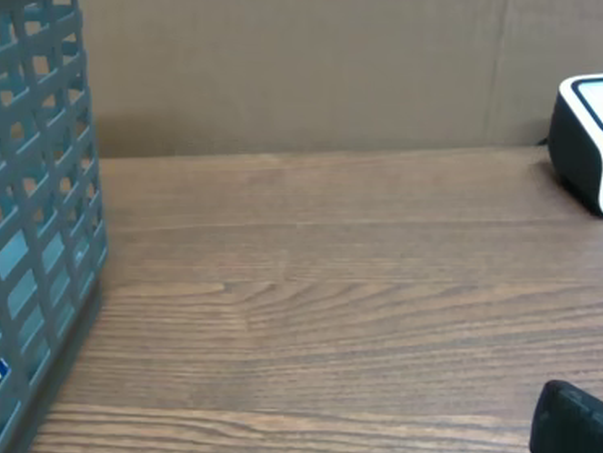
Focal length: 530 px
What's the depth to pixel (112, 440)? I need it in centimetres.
28 cm
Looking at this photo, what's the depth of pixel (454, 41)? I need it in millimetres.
570 mm
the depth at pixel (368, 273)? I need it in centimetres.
41 cm
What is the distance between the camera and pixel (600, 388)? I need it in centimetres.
31 cm
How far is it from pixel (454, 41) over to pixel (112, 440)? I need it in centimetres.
50 cm
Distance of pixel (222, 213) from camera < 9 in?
No
